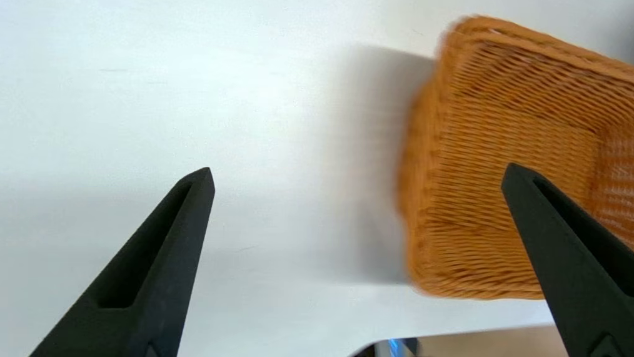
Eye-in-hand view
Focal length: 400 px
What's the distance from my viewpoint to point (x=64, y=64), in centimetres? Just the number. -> 27.7
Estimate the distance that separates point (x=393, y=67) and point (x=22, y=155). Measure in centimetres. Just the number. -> 28.3
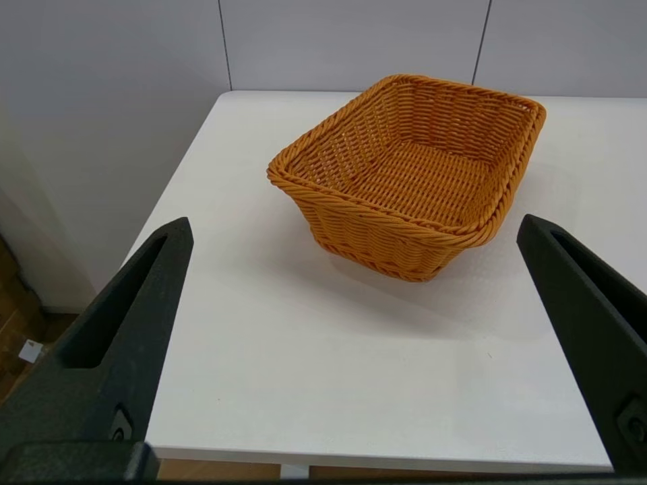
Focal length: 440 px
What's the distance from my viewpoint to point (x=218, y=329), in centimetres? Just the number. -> 35.2
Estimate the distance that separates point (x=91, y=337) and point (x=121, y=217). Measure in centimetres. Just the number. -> 90.4
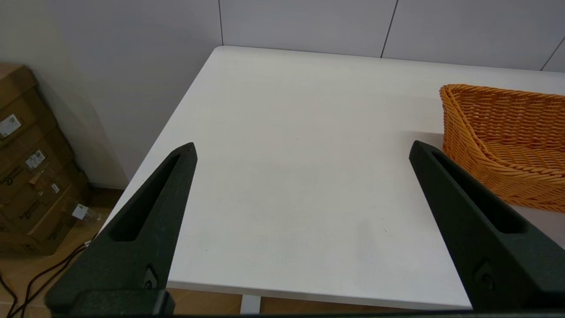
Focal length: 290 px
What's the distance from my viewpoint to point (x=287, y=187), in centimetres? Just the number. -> 37.6
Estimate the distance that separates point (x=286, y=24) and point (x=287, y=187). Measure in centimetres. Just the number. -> 45.4
